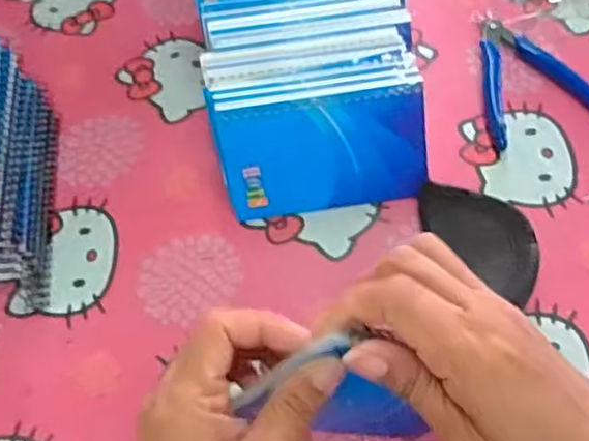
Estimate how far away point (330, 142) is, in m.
0.448
